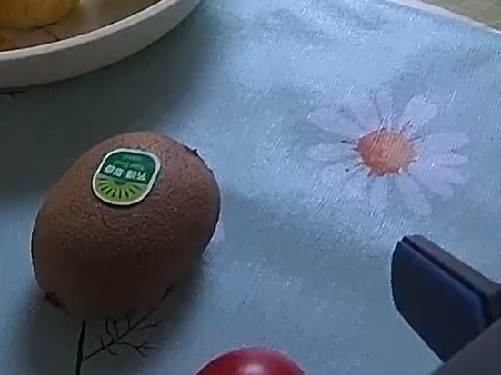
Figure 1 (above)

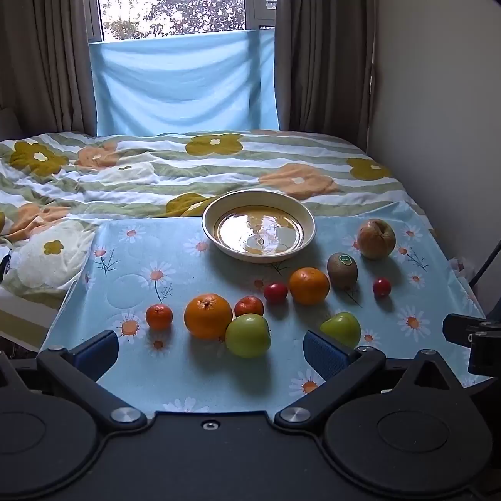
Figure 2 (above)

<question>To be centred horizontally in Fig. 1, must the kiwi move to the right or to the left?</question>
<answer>Right.</answer>
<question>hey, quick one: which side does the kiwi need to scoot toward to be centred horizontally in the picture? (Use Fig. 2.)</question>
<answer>Left.</answer>
